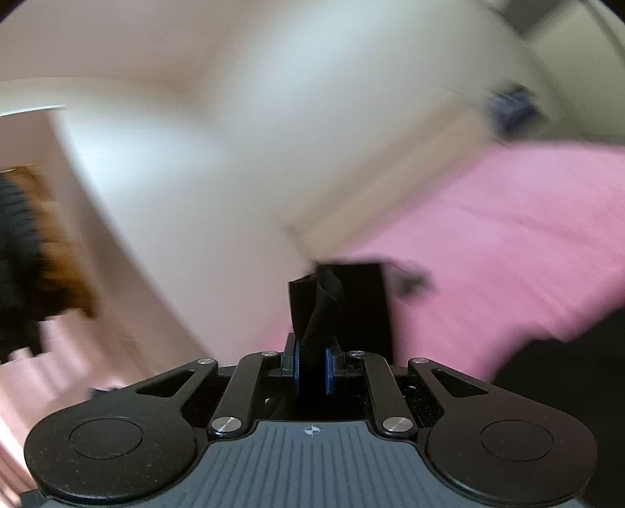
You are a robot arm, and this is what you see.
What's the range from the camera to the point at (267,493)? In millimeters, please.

38 millimeters, roughly.

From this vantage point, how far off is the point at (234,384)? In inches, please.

I'd estimate 3.0 inches.

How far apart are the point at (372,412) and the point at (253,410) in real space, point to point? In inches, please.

Somewhere around 1.1 inches.

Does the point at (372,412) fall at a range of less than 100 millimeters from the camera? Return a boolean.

True

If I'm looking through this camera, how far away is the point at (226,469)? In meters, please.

The camera is 0.043 meters from the point at (226,469).

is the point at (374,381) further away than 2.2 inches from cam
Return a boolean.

True

